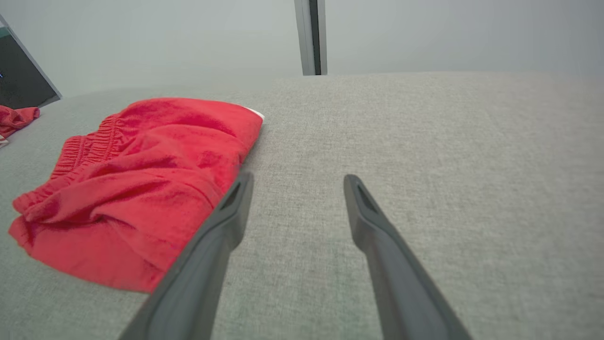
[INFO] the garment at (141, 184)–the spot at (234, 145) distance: 6.9 cm
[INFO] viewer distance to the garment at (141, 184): 14.2 cm
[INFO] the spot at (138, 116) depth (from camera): 20.1 cm
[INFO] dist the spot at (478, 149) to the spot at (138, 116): 28.9 cm
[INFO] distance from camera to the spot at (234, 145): 18.5 cm
